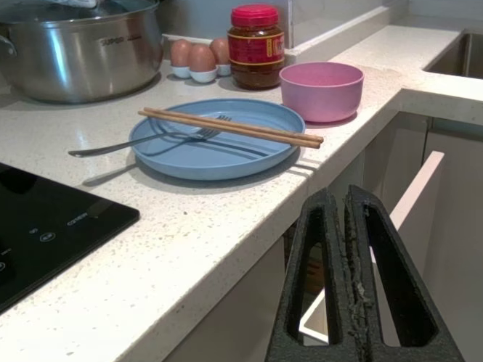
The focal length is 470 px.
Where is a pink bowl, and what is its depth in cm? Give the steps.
Position in the image: (313, 101)
Endpoints: (282, 92), (362, 92)
Size in the image = 362 - 282 = 80 px
True size ≈ 10.4 cm
Distance from the camera = focal length * true size / size in the image = 470 * 10.4 / 80 = 61.1 cm
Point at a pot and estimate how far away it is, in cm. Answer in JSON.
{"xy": [78, 54], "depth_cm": 63.3}
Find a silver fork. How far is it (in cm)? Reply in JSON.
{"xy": [203, 134], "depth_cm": 57.6}
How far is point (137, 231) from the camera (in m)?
0.429
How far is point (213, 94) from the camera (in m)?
0.732
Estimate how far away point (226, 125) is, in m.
0.540
